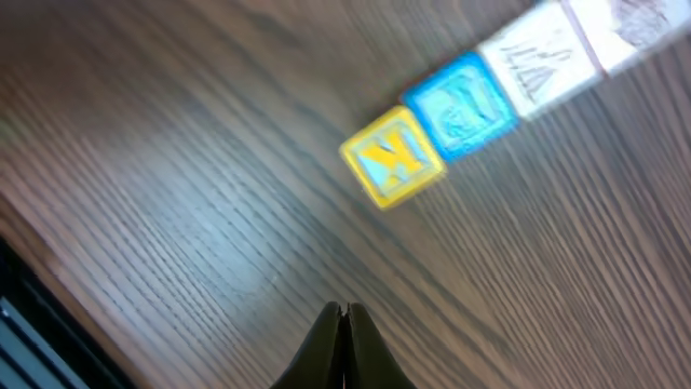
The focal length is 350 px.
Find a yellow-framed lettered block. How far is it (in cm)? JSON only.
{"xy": [392, 158], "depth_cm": 13.3}
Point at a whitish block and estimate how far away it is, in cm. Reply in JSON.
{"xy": [536, 54], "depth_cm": 11.8}
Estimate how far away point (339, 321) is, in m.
0.081
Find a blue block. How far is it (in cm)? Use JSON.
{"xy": [459, 104], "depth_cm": 12.4}
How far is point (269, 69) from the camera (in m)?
0.159
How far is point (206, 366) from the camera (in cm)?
20.6
